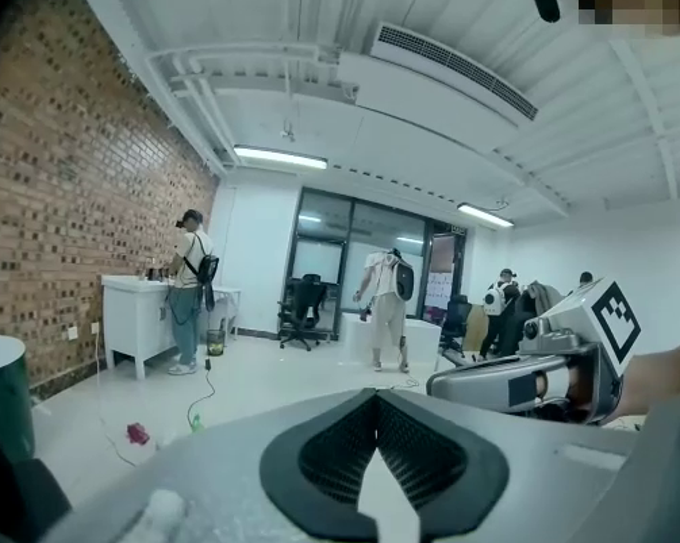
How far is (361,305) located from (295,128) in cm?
281.0

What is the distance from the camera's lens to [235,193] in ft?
9.993

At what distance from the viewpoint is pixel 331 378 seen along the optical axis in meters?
1.941

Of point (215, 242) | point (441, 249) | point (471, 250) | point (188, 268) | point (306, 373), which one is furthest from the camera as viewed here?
point (441, 249)

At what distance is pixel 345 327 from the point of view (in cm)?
270.3

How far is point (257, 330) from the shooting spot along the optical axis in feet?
9.802

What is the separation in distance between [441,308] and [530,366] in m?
4.287

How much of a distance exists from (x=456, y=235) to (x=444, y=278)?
3.145 ft

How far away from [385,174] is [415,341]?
2574mm

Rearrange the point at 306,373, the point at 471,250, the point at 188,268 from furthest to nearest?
the point at 471,250 → the point at 306,373 → the point at 188,268

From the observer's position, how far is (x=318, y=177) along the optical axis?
311.3 cm

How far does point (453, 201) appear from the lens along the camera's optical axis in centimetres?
331.5

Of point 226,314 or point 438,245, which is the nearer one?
point 226,314

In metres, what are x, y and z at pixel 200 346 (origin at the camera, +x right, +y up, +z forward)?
(-1.739, -0.878, 2.225)

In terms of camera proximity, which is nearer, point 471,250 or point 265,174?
point 265,174

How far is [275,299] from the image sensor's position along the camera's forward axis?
3.047m

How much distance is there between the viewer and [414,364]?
100.18 inches

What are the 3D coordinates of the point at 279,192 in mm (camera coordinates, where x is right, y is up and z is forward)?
(-969, 1243, 3140)

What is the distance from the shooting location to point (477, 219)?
3.374 m

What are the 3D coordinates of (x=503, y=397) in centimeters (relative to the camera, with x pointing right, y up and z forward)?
(10.5, -8.3, 9.3)

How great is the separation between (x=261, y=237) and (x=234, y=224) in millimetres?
472

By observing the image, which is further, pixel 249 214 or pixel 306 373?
pixel 249 214

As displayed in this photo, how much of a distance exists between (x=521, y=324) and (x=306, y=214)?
10.873ft
